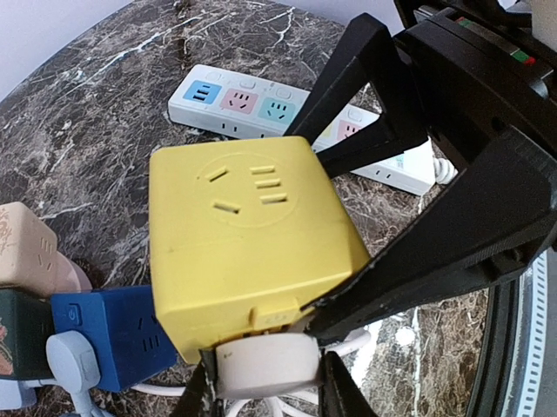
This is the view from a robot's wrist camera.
Next, the distance between the white plug located at 265,365 and the yellow cube socket located at 243,252.
My estimate is 0.032 m.
Which is further off, the surface at 361,105 or the white plug located at 265,365?
I think the surface at 361,105.
distance from the surface at 296,283 to the surface at 465,115?
It's about 0.085 m.
Tell me the distance from the viewpoint to the yellow cube socket located at 243,252.
Roughly 0.073 m from the viewpoint.
Tell me how far it is between the surface at 218,251 and the surface at 361,105.
They're about 0.360 m apart.
Say how much deeper the surface at 404,360 sits than the surface at 197,303.
The surface at 404,360 is farther by 0.163 m.
What's the distance from my viewpoint to the surface at 465,115?
Its depth is about 0.089 m.
Need depth of the surface at 218,251 from the camera.
0.073 m from the camera.
